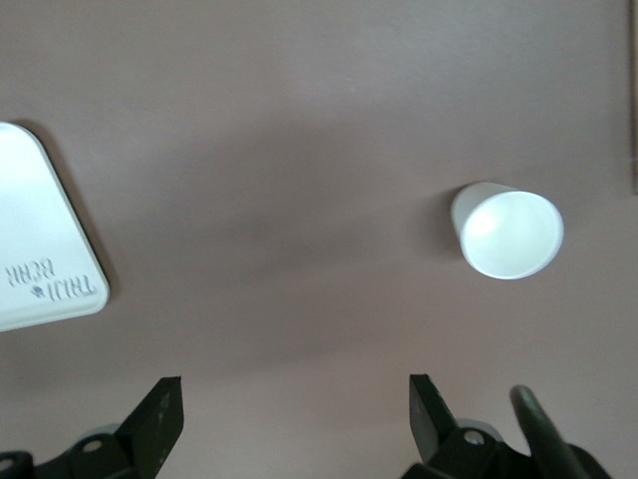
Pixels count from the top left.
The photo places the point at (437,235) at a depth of 0.40 metres.
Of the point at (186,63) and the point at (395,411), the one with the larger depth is the point at (395,411).
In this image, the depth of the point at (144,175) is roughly 0.40 metres.
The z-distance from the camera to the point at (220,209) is 0.41 metres.
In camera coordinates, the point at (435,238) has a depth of 0.40 metres.
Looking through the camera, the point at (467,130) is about 0.36 metres away.
